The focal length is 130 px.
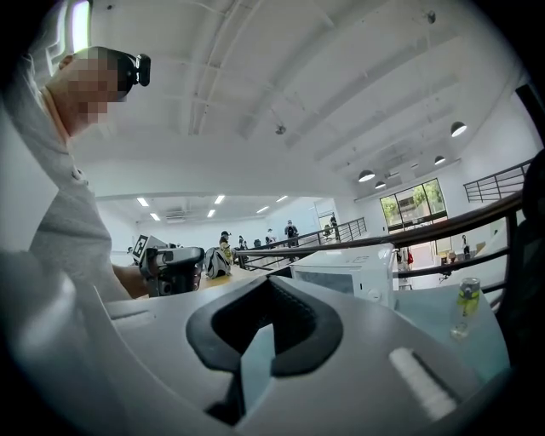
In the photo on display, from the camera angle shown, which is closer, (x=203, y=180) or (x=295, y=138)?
(x=203, y=180)

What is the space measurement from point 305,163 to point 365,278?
4.60 metres

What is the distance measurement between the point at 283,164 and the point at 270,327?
3809 millimetres

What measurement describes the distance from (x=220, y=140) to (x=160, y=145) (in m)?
1.27

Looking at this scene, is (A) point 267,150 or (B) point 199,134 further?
(A) point 267,150

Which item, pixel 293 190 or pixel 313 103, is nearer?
pixel 313 103

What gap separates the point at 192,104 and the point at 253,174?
6.256ft

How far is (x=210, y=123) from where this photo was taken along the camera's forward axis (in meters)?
2.30

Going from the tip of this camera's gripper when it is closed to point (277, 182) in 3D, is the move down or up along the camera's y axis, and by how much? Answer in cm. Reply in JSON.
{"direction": "up", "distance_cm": 89.6}

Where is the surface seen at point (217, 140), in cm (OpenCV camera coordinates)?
(-118.1, -168.3, 258.0)

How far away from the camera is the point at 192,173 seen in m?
2.15

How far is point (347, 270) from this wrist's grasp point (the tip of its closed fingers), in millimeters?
431

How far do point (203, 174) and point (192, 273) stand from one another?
2475 mm

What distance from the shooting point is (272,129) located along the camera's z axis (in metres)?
3.00

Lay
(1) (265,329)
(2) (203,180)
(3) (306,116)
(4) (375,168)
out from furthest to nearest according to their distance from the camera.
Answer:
1. (4) (375,168)
2. (3) (306,116)
3. (2) (203,180)
4. (1) (265,329)

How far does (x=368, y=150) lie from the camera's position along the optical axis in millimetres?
3978

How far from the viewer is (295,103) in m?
2.28

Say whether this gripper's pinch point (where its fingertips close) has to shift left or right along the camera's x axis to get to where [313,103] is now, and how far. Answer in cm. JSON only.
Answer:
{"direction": "right", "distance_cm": 102.6}

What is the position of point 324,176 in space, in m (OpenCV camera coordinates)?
(2.258, -1.538, 4.939)

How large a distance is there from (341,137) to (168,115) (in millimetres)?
4706

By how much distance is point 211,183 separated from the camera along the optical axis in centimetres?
234.2

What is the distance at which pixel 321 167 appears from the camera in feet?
16.28

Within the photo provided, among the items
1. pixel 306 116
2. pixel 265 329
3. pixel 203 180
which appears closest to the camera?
pixel 265 329

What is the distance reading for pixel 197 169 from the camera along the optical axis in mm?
2212

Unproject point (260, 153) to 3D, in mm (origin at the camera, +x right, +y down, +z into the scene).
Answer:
(-254, -1610, 3242)

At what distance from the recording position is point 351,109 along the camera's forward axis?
2.46 m

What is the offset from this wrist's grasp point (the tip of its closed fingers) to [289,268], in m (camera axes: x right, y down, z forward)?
(0.108, 0.219, 0.504)
